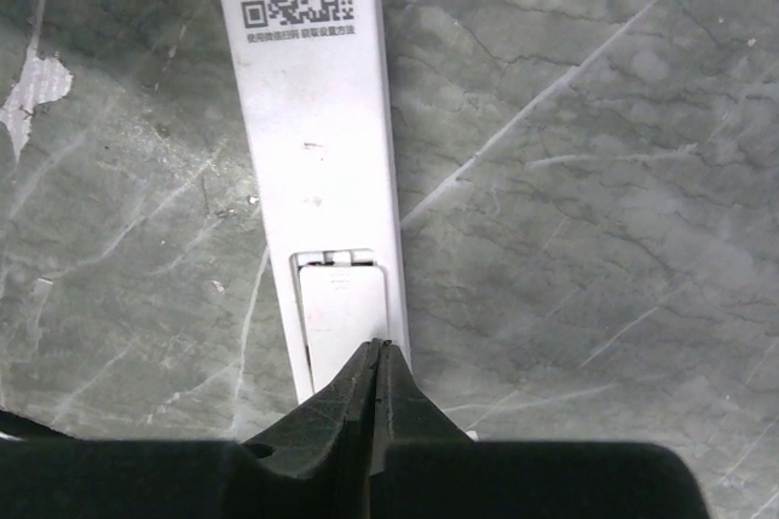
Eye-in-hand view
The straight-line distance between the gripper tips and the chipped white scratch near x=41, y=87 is 122 mm.
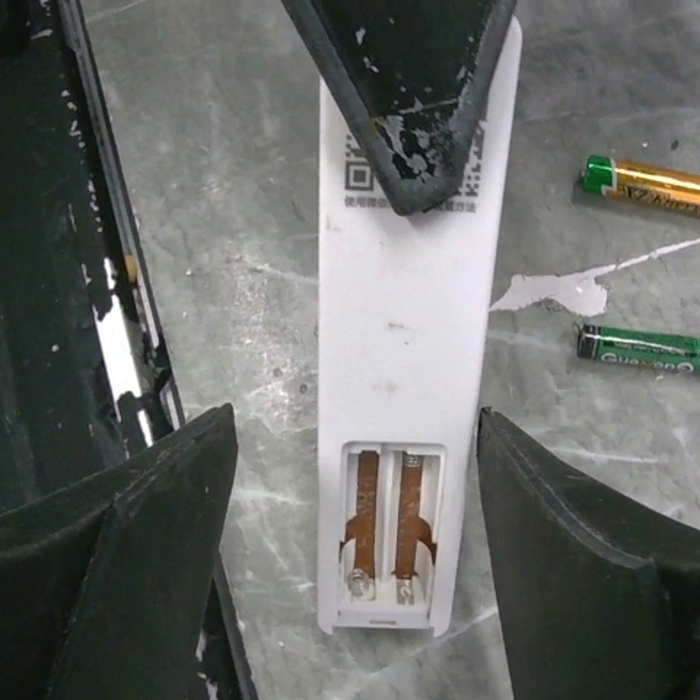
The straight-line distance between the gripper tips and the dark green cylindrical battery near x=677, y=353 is 90 mm.
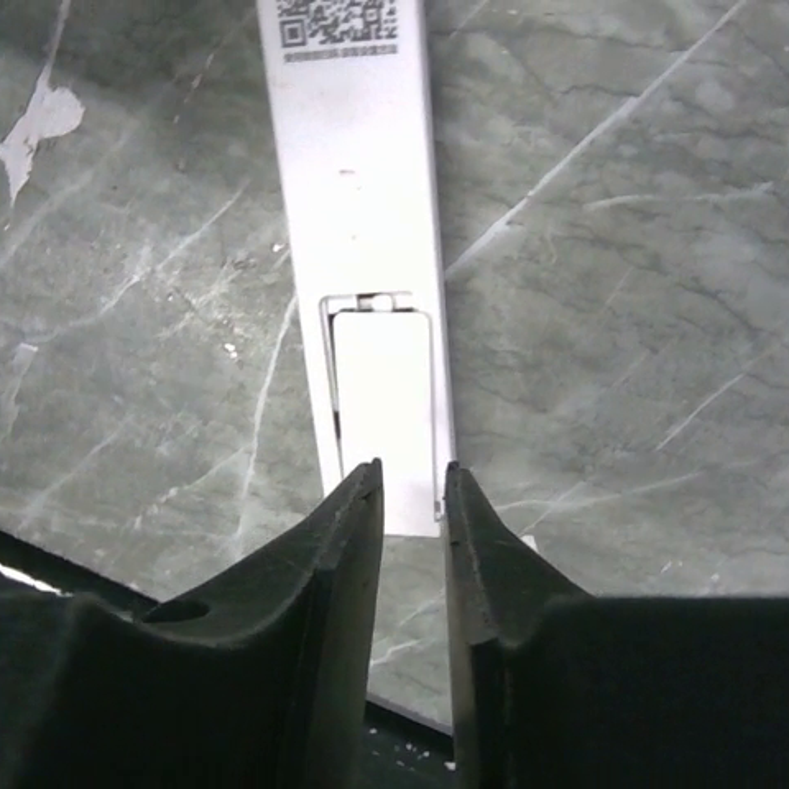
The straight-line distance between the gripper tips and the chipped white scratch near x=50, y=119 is 134 mm.
